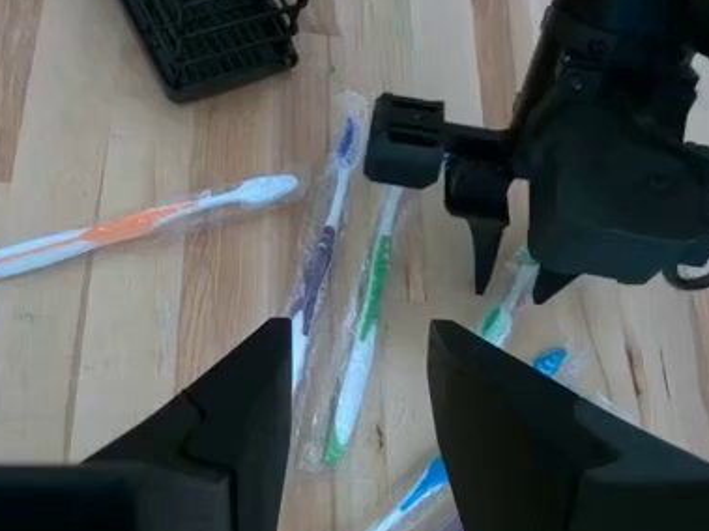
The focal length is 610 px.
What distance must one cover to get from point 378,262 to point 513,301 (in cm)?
8.1

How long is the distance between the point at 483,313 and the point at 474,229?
0.208 feet

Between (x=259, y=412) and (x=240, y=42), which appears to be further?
(x=240, y=42)

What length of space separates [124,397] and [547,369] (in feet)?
0.719

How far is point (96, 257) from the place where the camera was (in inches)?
11.34

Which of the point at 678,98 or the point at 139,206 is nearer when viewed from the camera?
the point at 678,98

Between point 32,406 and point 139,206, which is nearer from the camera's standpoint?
point 32,406

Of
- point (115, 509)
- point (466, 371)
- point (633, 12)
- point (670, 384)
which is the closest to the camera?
point (115, 509)

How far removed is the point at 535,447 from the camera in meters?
0.069

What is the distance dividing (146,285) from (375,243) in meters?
0.121

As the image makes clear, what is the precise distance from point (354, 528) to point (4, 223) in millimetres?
222

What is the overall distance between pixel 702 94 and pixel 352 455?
0.355m

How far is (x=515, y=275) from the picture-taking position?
1.162 ft

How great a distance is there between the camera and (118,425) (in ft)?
0.890

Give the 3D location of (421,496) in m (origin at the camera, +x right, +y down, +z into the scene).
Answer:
(0.031, 0.109, 0.295)

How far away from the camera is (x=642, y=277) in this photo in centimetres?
23.2

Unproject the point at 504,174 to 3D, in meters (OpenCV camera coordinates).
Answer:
(0.066, -0.041, 0.276)

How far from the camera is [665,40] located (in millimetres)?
221

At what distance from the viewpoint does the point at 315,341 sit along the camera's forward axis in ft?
1.009

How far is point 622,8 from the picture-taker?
0.712 feet

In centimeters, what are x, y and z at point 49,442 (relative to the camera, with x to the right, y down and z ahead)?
(-13.5, 7.8, 26.1)

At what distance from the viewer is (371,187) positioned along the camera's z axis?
34.2 cm

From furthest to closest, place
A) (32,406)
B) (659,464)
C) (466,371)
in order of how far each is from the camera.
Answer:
(32,406)
(466,371)
(659,464)
